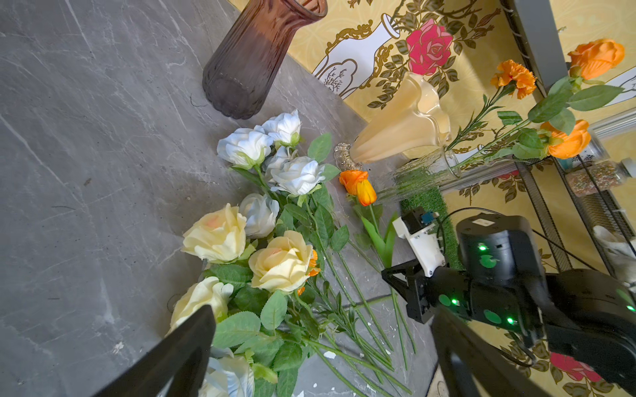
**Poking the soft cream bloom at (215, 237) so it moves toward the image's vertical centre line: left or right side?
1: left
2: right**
1

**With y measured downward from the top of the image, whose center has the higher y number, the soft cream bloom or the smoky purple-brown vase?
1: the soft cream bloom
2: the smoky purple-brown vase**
1

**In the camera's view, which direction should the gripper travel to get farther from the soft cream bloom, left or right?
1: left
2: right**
2

